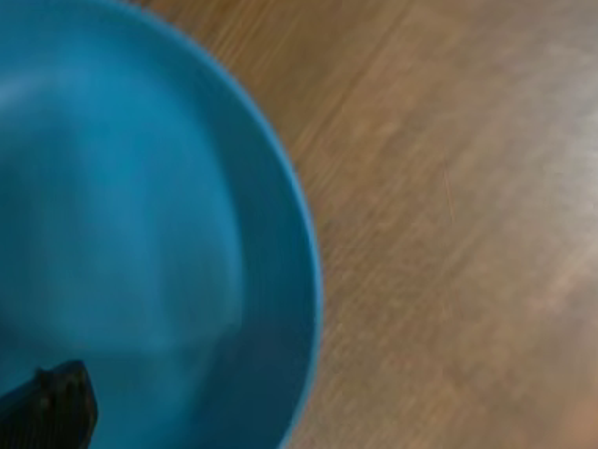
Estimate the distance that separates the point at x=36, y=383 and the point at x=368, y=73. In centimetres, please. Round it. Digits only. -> 15
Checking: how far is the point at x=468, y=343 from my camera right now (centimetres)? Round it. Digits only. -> 20
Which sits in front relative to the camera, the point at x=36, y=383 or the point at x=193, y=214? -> point at x=36, y=383
